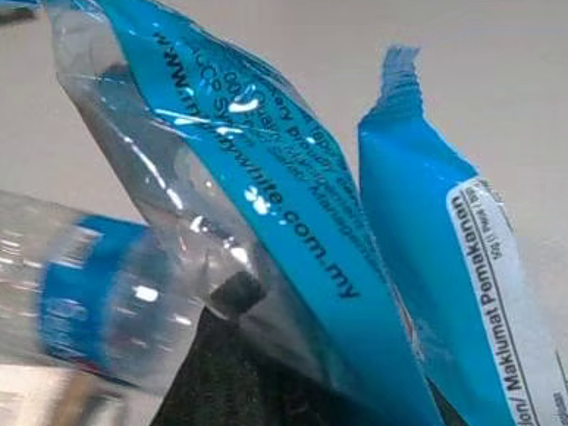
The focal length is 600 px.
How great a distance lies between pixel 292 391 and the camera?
0.221ft

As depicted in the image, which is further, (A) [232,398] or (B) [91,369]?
(B) [91,369]

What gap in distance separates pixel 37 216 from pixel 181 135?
13.7 centimetres

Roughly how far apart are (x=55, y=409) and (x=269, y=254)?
0.129 m

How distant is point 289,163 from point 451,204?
2.4 centimetres

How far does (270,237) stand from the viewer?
0.065 meters

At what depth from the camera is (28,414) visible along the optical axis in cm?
15.9

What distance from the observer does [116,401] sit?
183 millimetres

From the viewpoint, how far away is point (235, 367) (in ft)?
0.217

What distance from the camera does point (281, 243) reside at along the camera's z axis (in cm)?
6.5

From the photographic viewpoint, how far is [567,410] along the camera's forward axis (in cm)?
10.0

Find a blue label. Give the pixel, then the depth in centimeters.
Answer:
(46, 297), 16.6 centimeters

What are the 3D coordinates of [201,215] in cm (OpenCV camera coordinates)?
(-0.9, 0.0, 6.8)

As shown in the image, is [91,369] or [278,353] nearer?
[278,353]

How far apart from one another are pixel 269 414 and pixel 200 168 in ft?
0.094

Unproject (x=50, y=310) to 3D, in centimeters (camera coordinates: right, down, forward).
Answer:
(-6.7, 2.8, 16.5)

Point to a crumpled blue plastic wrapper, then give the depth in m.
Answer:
(250, 188), 0.068 m

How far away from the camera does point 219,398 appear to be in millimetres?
63

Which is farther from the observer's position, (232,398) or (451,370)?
(451,370)
